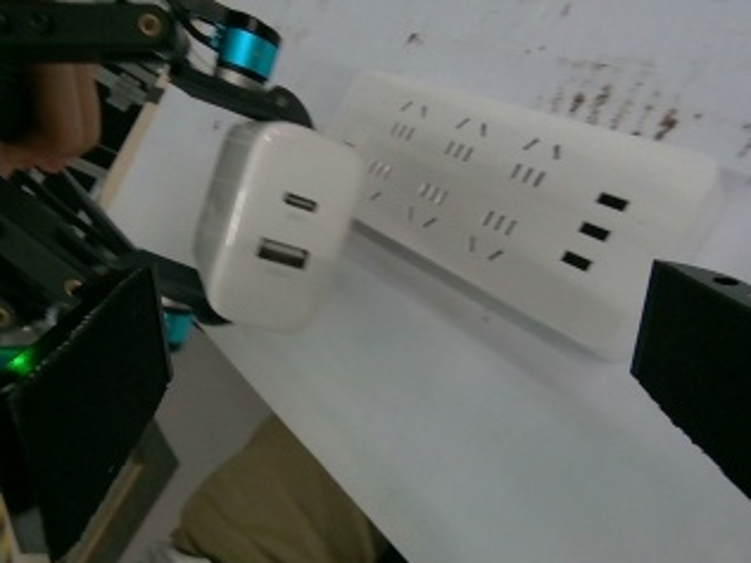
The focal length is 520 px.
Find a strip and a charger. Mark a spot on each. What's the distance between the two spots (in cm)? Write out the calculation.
Strip: at (545, 200), depth ≈ 22.7 cm
Charger: at (276, 226), depth ≈ 13.8 cm
Gap across the image ≈ 10.8 cm
Depth gap = 22.7 - 13.8 = 8.9 cm
Total distance = √(gap across the image² + depth gap²) = √(10.8² + 8.9²) = 14.0 cm
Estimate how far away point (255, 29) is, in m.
0.137
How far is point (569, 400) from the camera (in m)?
0.224
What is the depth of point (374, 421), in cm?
28.3
